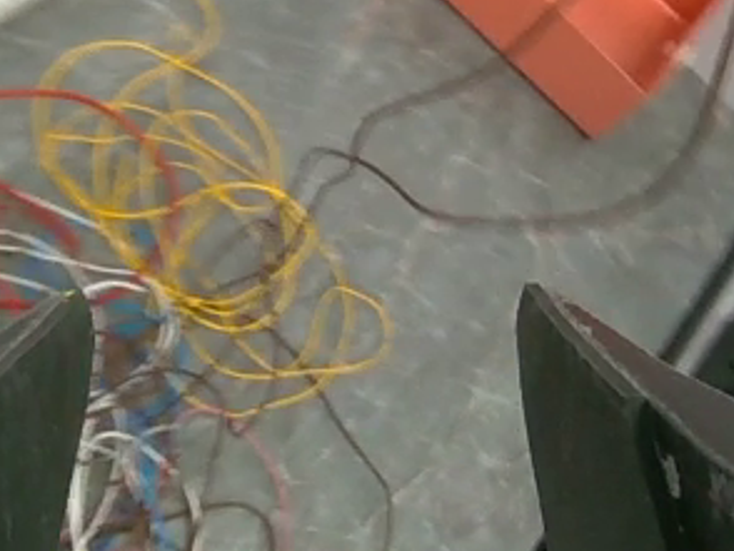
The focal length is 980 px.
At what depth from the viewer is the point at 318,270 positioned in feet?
1.74

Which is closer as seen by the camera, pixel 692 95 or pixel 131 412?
pixel 131 412

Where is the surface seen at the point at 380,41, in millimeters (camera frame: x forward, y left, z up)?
(622, -9, 151)

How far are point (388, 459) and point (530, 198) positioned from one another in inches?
8.13

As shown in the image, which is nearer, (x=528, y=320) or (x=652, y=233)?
(x=528, y=320)

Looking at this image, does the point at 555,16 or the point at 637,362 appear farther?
the point at 555,16

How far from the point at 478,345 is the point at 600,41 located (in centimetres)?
28.6

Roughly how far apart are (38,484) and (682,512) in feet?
0.25

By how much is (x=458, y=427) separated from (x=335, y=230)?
125 mm

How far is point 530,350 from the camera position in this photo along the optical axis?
0.474 feet

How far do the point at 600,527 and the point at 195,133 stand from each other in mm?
449

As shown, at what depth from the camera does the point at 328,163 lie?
56.3 cm

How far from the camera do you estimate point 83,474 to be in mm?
429

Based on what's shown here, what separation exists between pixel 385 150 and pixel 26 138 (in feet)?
0.69

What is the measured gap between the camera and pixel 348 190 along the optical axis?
0.56m

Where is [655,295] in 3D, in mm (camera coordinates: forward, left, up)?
(634, -182, -12)

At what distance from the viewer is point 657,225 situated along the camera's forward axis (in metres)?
0.66

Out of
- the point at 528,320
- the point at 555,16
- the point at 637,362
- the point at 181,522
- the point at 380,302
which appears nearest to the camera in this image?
the point at 637,362

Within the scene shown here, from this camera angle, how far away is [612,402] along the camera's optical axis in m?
0.10

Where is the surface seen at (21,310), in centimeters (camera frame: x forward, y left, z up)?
(44.8, 16.1, -1.6)

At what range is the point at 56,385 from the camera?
12.8cm

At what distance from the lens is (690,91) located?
0.74 metres

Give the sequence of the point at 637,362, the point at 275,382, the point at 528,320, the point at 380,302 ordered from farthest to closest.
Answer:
the point at 380,302 → the point at 275,382 → the point at 528,320 → the point at 637,362
